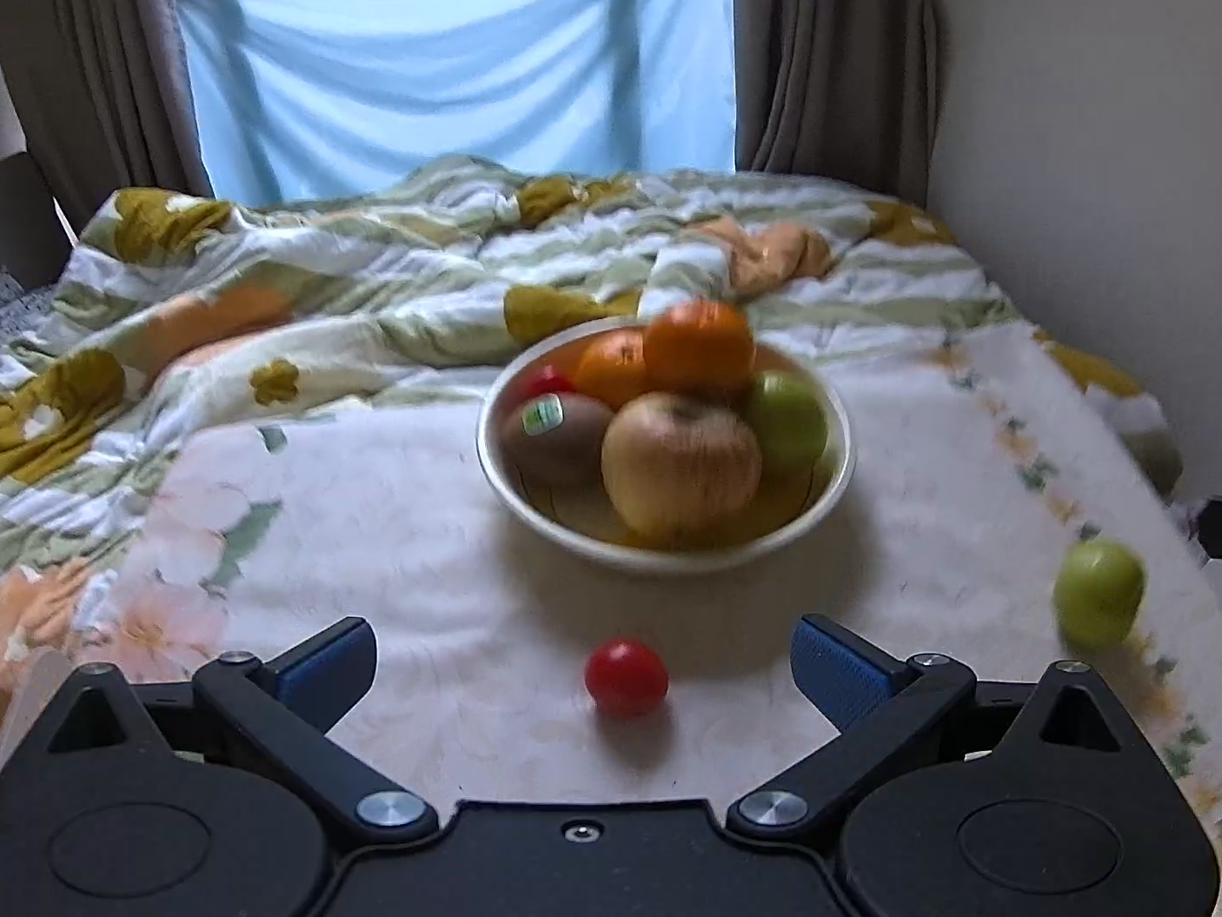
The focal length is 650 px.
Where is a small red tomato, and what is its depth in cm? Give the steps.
Location: (626, 674)
Edges: (590, 697), (662, 662)
Span in pixels = √((662 - 590)² + (697 - 662)²) = 80 px
True span ≈ 3.1 cm
Depth = focal length × true span / span in pixels = 650 × 3.1 / 80 = 25.2 cm
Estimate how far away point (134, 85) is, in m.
0.966
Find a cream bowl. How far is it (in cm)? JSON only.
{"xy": [835, 476], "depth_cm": 29.7}
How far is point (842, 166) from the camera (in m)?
1.288
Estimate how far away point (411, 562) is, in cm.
31.3
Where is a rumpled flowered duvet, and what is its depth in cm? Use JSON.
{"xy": [277, 285], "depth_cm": 82.8}
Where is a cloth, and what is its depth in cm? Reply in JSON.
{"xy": [407, 563], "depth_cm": 31.2}
